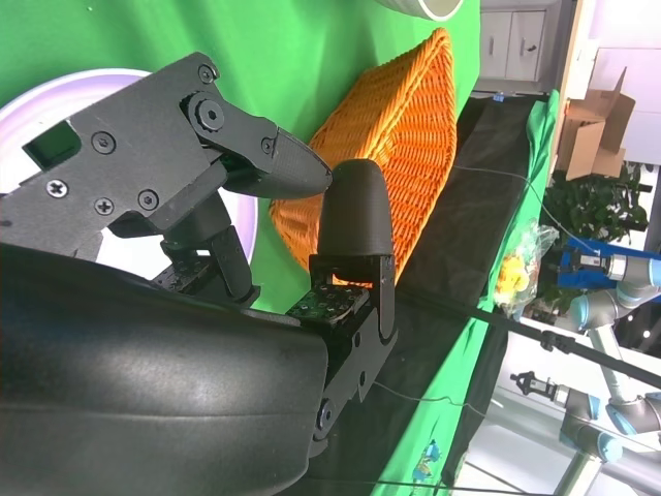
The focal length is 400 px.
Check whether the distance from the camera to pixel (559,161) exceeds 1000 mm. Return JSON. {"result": true}
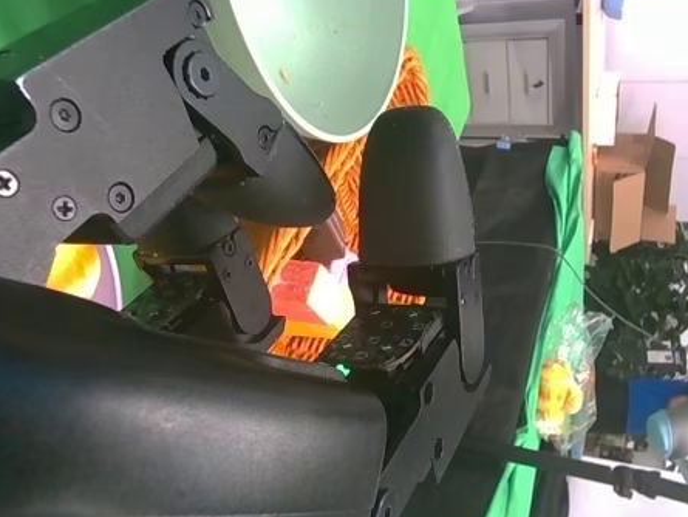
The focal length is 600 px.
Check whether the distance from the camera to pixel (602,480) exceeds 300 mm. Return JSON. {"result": true}
